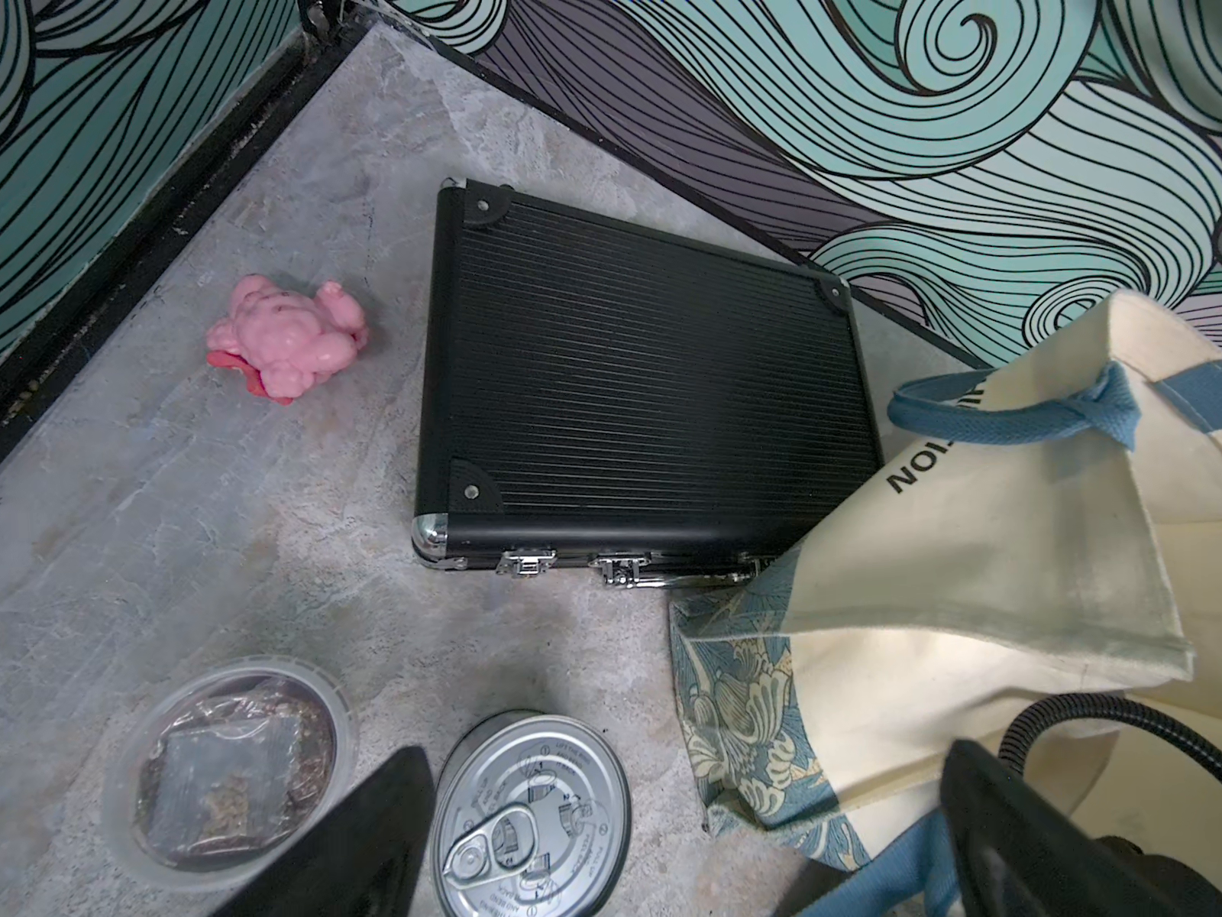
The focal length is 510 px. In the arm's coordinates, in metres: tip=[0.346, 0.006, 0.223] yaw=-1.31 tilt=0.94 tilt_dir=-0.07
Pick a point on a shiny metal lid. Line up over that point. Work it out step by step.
Shiny metal lid: at (530, 832)
Spot straight below the gripper: (554, 726)
Gap right in the picture: about -0.006 m
Gap up in the picture: about -0.034 m
Picture right, in the arm's axes = (cos(yaw), sin(yaw)) = (cos(-1.31), sin(-1.31)) = (0.258, -0.966)
Picture up, in the arm's axes = (-sin(yaw), cos(yaw)) = (0.966, 0.258)
Move = gap right * picture right + gap up * picture up = -0.006 * (0.258, -0.966) + (-0.034) * (0.966, 0.258) = (-0.034, -0.003) m
Goal = tip + move = (0.346, 0.006) + (-0.034, -0.003) = (0.312, 0.003) m
Length of the move = sqrt((-0.034)^2 + (-0.003)^2) = 0.034 m
Lined up before the move (within 0.02 m)? 0.034 >= 0.02, so no
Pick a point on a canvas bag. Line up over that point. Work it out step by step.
Canvas bag: at (973, 545)
Spot straight below the gripper: (554, 726)
Gap right in the picture: about 0.129 m
Gap up in the picture: about 0.058 m
Picture right, in the arm's axes = (cos(yaw), sin(yaw)) = (cos(-1.31), sin(-1.31)) = (0.258, -0.966)
Picture up, in the arm's axes = (-sin(yaw), cos(yaw)) = (0.966, 0.258)
Move = gap right * picture right + gap up * picture up = 0.129 * (0.258, -0.966) + 0.058 * (0.966, 0.258) = (0.089, -0.110) m
Goal = tip + move = (0.346, 0.006) + (0.089, -0.110) = (0.435, -0.104) m
Length of the move = sqrt(0.089^2 + (-0.110)^2) = 0.141 m
Lined up before the move (within 0.02 m)? 0.141 >= 0.02, so no
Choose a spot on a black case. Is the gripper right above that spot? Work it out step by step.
Black case: at (647, 415)
Spot straight below the gripper: (554, 726)
Gap right in the picture: about 0.041 m
Gap up in the picture: about 0.149 m
Picture right, in the arm's axes = (cos(yaw), sin(yaw)) = (cos(-1.31), sin(-1.31)) = (0.258, -0.966)
Picture up, in the arm's axes = (-sin(yaw), cos(yaw)) = (0.966, 0.258)
Move = gap right * picture right + gap up * picture up = 0.041 * (0.258, -0.966) + 0.149 * (0.966, 0.258) = (0.155, -0.001) m
Goal = tip + move = (0.346, 0.006) + (0.155, -0.001) = (0.501, 0.005) m
Length of the move = sqrt(0.155^2 + (-0.001)^2) = 0.155 m
Lined up (within 0.02 m)? 0.155 >= 0.02, so no
